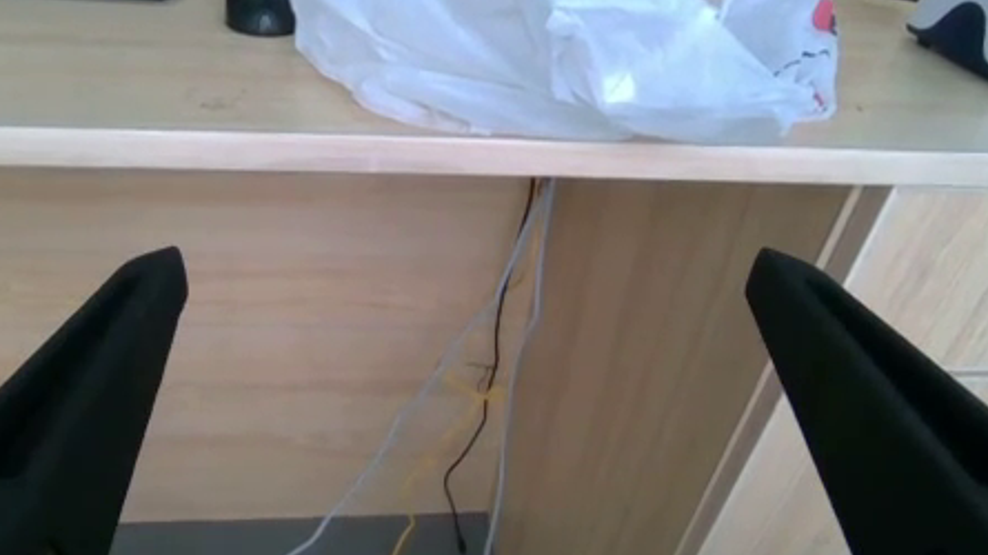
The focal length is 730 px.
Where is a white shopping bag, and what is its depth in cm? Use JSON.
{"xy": [576, 12], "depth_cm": 29.4}
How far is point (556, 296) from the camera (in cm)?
81.4
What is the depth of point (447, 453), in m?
1.077
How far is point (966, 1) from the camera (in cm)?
44.5
